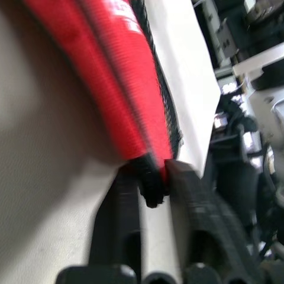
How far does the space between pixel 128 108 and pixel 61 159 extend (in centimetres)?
4.7

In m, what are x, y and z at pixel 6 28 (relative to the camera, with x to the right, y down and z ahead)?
(-0.058, -0.049, 0.096)

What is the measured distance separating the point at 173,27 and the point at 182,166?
303mm

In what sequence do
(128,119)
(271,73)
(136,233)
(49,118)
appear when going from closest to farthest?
1. (136,233)
2. (128,119)
3. (49,118)
4. (271,73)

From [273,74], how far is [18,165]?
20.5 centimetres

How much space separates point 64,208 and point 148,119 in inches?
2.28

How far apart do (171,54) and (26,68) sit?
0.24m

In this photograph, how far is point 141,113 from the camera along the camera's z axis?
8.6 cm

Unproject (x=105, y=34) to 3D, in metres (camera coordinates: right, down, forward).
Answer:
(-0.013, -0.039, 0.083)

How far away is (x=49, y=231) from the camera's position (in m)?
0.10

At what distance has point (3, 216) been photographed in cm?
8.5

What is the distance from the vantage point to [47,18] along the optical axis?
0.09 m

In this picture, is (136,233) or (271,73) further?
(271,73)

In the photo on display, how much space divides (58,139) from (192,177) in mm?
66

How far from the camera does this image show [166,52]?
0.29 m

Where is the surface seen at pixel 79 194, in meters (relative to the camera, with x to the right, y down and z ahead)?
(-0.031, 0.027, 0.115)

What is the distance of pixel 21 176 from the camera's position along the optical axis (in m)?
0.09

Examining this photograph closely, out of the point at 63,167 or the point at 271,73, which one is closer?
the point at 63,167

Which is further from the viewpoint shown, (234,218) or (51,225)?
(51,225)

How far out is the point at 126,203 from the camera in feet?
0.22

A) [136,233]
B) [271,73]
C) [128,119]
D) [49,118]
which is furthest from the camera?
[271,73]

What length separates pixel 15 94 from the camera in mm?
95

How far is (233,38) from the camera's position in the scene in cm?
20.4
